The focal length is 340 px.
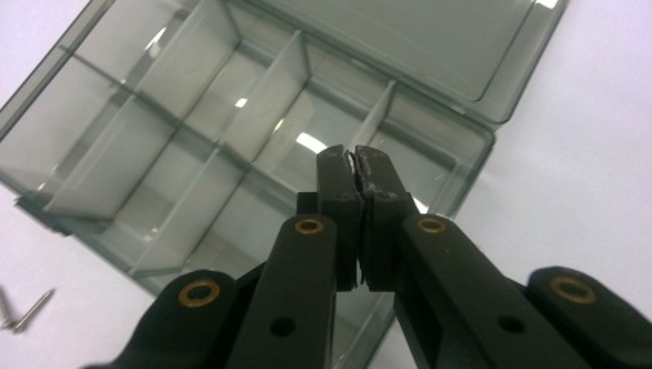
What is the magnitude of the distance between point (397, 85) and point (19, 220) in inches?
8.48

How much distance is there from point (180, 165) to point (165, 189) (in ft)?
0.052

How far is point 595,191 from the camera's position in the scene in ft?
0.556

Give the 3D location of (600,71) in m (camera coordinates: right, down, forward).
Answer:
(0.150, -0.062, 0.181)

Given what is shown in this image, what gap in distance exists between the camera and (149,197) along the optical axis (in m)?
0.182

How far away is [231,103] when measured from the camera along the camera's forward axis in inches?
7.47

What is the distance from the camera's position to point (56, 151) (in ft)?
0.608

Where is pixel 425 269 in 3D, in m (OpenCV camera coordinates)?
(0.019, 0.016, 0.064)

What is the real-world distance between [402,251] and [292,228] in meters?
0.025

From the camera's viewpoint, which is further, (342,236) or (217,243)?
(217,243)

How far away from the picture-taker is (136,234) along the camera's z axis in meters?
0.179

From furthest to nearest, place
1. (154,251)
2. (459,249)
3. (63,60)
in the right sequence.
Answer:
(63,60) > (154,251) > (459,249)

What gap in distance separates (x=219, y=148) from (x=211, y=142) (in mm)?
47

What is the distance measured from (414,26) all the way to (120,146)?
169 millimetres

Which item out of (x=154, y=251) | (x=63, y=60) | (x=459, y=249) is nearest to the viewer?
(x=459, y=249)

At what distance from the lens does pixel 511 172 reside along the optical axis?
174mm

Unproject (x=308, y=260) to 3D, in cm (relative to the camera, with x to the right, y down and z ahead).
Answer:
(-0.3, 1.5, 6.5)

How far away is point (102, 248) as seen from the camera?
14.2cm

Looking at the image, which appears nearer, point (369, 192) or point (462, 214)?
point (369, 192)

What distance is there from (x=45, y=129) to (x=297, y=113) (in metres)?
0.131

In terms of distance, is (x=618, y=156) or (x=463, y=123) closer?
(x=463, y=123)

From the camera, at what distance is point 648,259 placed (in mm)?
162

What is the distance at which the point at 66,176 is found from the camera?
0.616 ft
